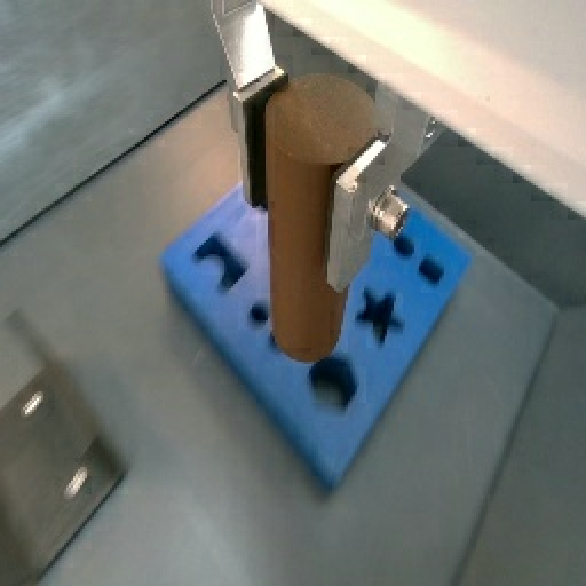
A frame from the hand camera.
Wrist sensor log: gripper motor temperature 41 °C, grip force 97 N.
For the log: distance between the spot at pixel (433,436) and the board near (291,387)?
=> 14.8 cm
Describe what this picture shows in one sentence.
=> A metal gripper holds a brown cylinder above a blue board with cutouts of various shapes, resting on a grey surface.
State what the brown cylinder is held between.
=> The brown cylinder is held between the two metal jaws of the gripper.
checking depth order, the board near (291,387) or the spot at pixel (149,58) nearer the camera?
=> the board near (291,387)
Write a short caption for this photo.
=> Gripper holding a brown peg over a blue shape board
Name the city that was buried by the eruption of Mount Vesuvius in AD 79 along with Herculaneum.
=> Pompeii
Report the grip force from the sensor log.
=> The grip force is 97 N.
